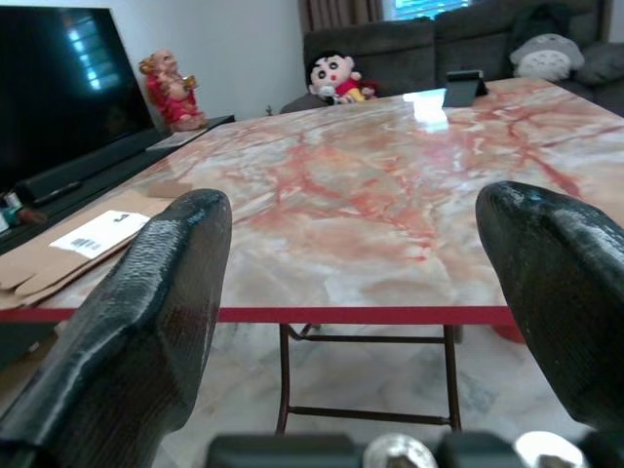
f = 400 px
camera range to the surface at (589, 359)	2.6 in
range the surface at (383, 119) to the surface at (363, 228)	19.5 in
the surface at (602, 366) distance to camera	2.5 in
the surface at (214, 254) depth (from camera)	3.3 in
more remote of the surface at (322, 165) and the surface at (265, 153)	the surface at (265, 153)
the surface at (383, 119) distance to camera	33.0 in
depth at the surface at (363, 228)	16.3 in
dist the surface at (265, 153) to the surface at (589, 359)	28.8 in
